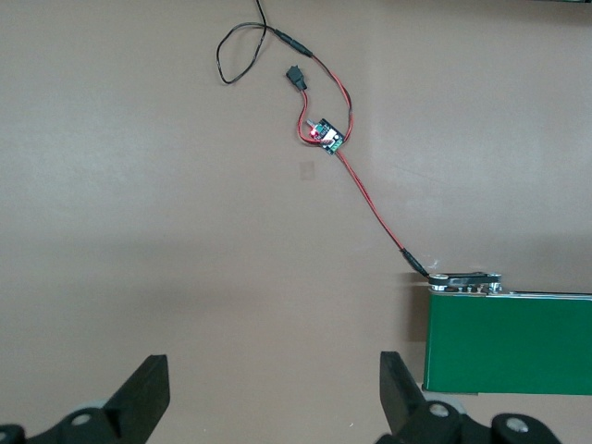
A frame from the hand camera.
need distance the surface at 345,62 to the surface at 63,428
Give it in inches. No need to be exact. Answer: about 23 in
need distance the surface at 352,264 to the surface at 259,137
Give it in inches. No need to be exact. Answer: about 10 in
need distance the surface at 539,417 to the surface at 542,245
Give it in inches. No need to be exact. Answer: about 12 in
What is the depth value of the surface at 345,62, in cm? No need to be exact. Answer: about 56 cm
